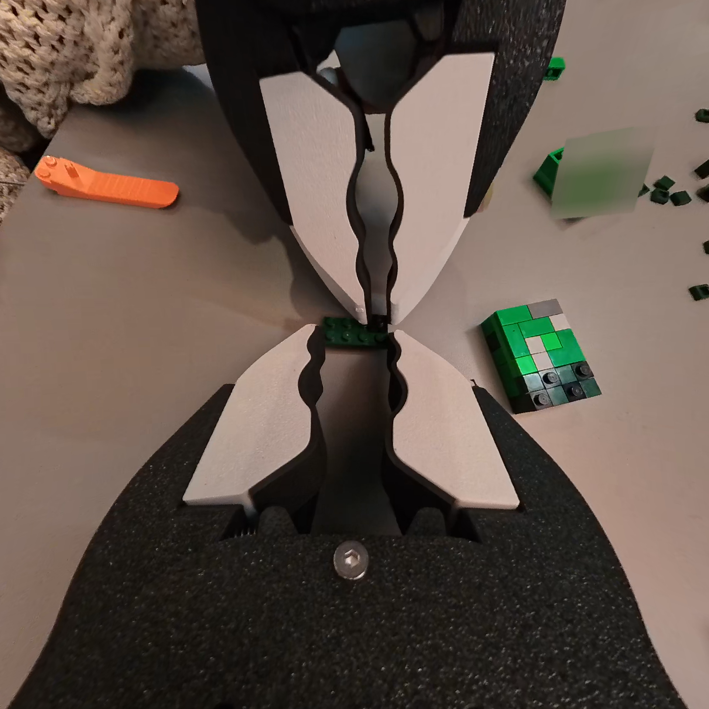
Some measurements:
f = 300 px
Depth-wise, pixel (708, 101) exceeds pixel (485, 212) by 31 mm.
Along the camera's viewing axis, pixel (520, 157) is 189 mm out.
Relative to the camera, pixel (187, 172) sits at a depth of 177 mm.
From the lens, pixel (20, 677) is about 109 mm away.
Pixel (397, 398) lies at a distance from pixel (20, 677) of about 173 mm.
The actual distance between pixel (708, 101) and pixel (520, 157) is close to 153 mm.
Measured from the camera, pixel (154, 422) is 137 mm away.
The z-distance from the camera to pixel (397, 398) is 102 mm.
